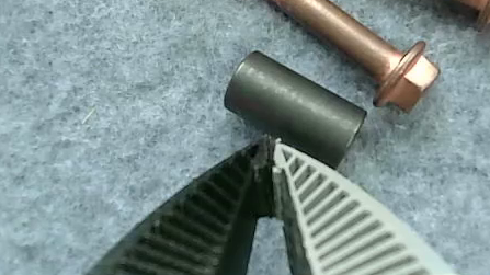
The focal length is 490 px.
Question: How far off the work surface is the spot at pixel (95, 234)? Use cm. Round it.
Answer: 0

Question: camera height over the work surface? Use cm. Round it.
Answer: 14

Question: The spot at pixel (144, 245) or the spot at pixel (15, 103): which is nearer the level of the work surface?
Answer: spot at pixel (15, 103)

